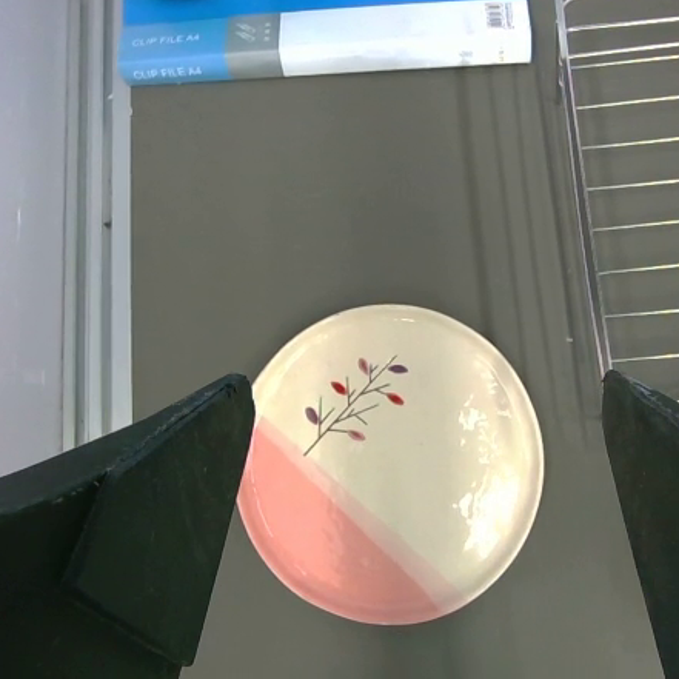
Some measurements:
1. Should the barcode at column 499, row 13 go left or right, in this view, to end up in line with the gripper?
Left
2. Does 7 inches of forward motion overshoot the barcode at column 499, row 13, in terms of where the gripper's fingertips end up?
No
